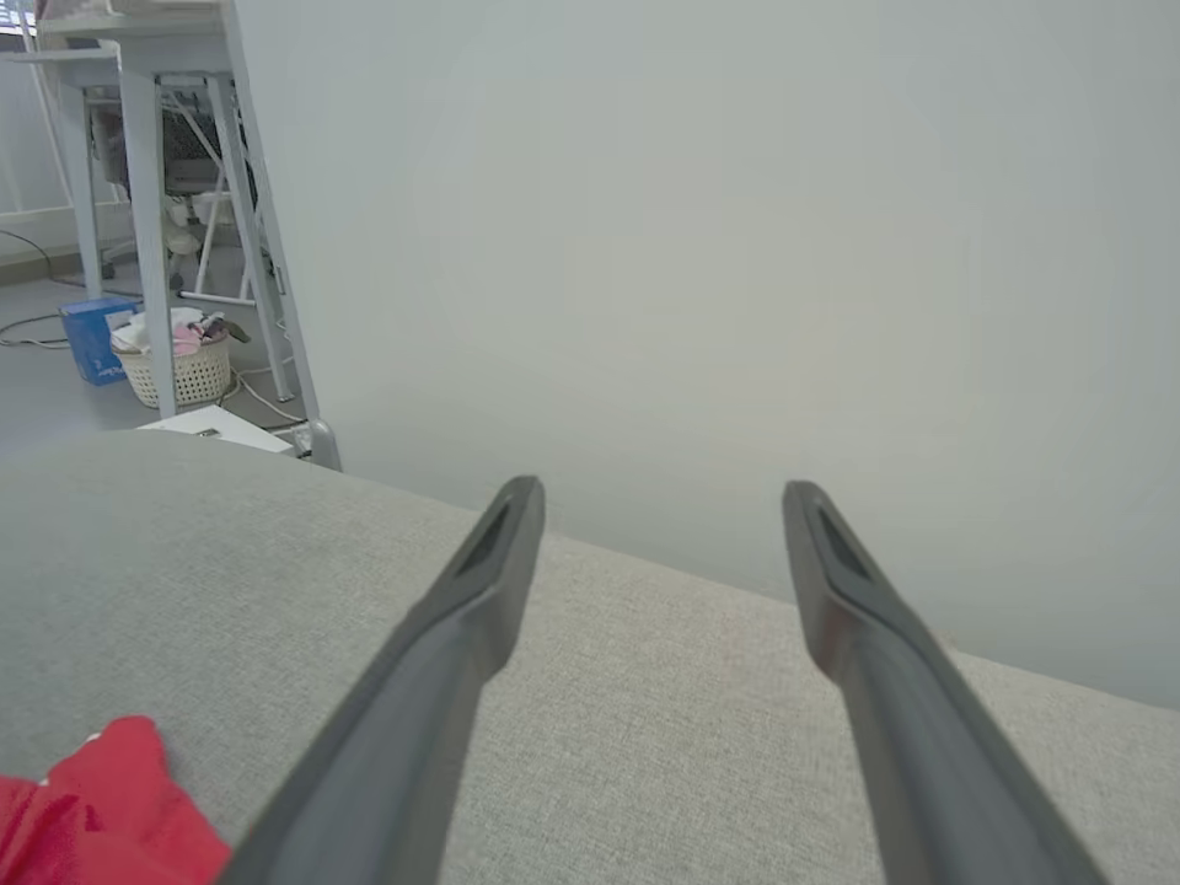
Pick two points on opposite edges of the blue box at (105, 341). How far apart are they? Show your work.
True size ≈ 21.7 cm
Endpoints: (95, 300), (115, 380)
Size in pixels = sqrt((115 - 95)^2 + (380 - 300)^2) = 82 px
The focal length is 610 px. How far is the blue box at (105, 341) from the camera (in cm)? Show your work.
Depth = focal length * true size / size in pixels = 610 * 21.7 / 82 = 161.4 cm
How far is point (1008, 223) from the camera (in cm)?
41.3
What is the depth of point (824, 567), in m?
0.086
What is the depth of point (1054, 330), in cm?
42.6
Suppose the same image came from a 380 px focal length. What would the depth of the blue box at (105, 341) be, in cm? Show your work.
Depth = focal length * true size / size in pixels = 380 * 21.7 / 82 = 100.6 cm
